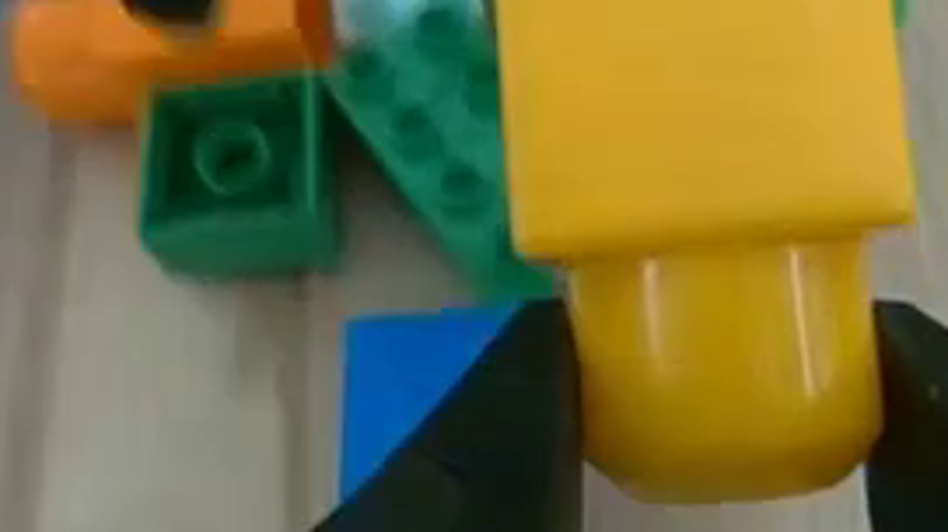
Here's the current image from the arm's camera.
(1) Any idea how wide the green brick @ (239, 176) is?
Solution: 1.4 inches
